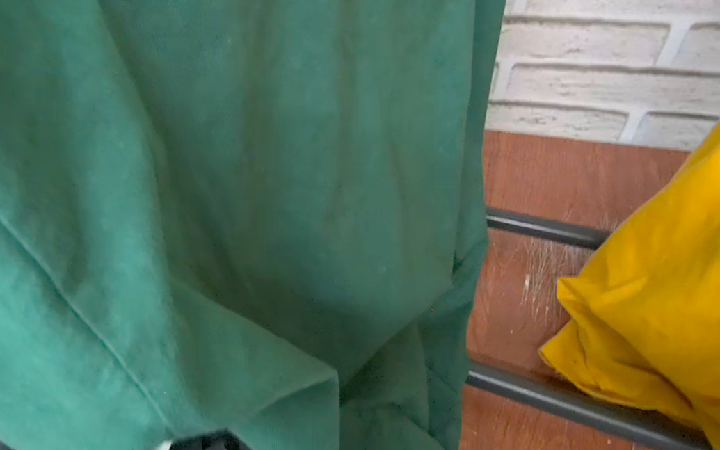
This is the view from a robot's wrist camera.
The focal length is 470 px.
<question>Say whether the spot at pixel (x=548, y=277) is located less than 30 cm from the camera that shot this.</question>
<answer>no</answer>
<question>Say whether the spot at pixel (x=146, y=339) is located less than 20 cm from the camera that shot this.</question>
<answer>yes</answer>
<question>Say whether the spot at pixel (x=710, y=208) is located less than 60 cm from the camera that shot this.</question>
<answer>yes</answer>
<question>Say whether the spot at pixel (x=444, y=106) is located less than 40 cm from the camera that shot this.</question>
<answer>yes</answer>
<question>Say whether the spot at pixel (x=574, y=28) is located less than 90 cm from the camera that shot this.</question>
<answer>yes</answer>
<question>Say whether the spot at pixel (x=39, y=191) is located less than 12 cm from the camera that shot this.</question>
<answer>yes</answer>
